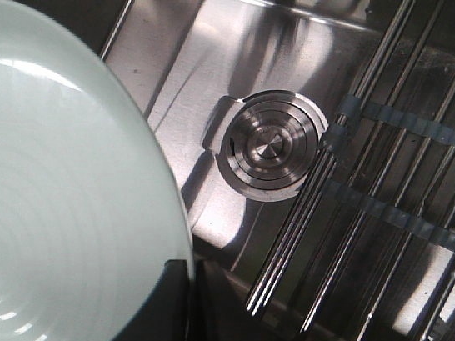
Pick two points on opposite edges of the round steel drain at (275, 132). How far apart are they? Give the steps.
Physical span ≈ 13.9 cm
Endpoints: (245, 195), (295, 93)
Span in the image = sqrt((295 - 245)^2 + (195 - 93)^2) = 114 px
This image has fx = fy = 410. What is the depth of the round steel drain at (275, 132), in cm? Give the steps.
Distance from the camera = focal length * physical span / span in the image = 410 * 13.9 / 114 = 50.0 cm
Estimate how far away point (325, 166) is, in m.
0.297
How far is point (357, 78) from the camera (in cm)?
47.8
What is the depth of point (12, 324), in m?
0.147
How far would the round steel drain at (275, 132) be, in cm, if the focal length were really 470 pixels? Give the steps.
Distance from the camera = focal length * physical span / span in the image = 470 * 13.9 / 114 = 57.3 cm
